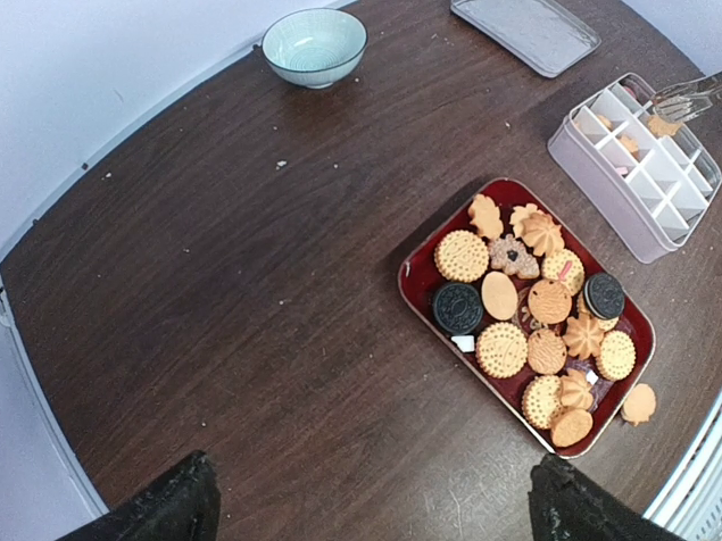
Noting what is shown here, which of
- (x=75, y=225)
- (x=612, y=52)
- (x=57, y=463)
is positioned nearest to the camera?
(x=57, y=463)

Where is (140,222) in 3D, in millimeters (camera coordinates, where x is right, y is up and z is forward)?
(-232, 52, 357)

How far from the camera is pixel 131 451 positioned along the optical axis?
0.950ft

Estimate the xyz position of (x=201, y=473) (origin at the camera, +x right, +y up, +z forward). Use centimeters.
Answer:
(-4.2, -5.3, 8.5)

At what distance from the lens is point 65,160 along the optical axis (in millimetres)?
369

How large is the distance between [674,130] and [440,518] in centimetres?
48.3

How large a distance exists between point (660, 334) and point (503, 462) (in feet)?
0.731

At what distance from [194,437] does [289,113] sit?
0.341 metres

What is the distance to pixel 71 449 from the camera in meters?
0.285

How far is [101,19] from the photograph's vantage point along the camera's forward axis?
0.909 ft

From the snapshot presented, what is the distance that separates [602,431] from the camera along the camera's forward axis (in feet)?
0.908

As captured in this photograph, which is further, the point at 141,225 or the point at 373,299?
the point at 141,225

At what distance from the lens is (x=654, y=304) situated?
330 millimetres

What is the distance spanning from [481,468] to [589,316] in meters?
0.167

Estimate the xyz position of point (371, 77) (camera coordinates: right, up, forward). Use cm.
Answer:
(1.1, 22.4, 40.9)

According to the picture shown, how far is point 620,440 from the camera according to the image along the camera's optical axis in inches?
11.44

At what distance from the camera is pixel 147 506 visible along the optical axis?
62mm

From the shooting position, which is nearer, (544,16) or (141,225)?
(141,225)

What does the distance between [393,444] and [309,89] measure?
14.91 inches

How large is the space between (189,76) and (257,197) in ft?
0.735

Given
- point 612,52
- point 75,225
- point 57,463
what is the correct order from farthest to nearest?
1. point 612,52
2. point 75,225
3. point 57,463

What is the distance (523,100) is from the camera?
403 mm
